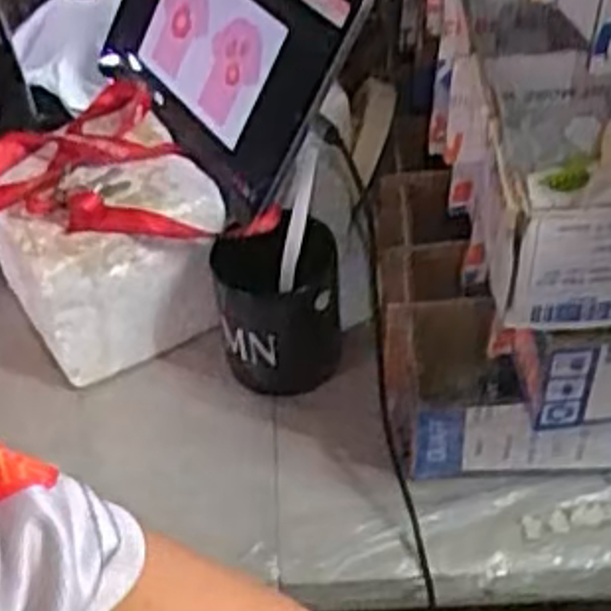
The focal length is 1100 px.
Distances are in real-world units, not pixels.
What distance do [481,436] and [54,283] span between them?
284 millimetres

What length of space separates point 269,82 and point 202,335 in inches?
7.21

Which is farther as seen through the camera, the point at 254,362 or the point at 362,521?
the point at 254,362

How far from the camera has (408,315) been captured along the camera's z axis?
0.69 meters

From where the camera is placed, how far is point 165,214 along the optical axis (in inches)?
28.42

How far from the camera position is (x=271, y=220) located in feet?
2.44

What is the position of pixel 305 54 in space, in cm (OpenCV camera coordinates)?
(-0.1, -15.7, 71.9)

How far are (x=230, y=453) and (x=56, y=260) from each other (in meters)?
0.17

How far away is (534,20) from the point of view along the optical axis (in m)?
0.63

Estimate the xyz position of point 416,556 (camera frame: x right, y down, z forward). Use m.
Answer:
(0.067, 0.151, 0.652)

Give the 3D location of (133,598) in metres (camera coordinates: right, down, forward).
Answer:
(-0.049, 0.083, 0.304)

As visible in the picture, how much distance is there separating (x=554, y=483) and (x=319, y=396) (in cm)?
17.2

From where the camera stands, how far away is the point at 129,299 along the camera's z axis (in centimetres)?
74.5

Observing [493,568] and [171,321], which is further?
[171,321]

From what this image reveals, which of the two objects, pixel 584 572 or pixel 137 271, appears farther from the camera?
pixel 137 271

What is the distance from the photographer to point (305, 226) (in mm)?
744

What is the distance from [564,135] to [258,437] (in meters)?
0.27

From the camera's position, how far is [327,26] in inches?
28.44

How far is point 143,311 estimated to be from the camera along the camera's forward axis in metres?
0.76

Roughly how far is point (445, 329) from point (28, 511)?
0.47 m

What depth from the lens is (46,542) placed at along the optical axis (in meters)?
0.29
